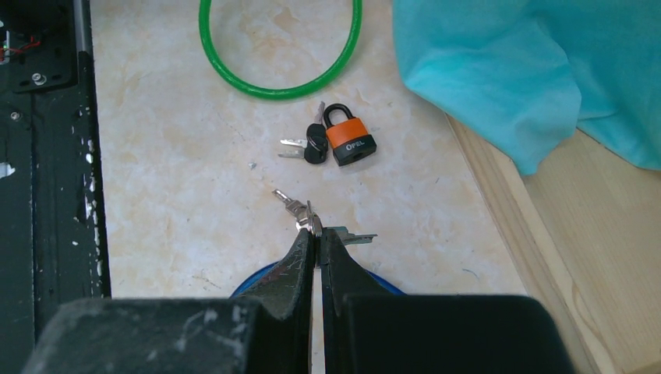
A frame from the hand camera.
Can the hand, opened 0.7in, get around the orange OPEL padlock? (yes/no)
Answer: no
What's the camera depth reading for the orange OPEL padlock?
Answer: 14in
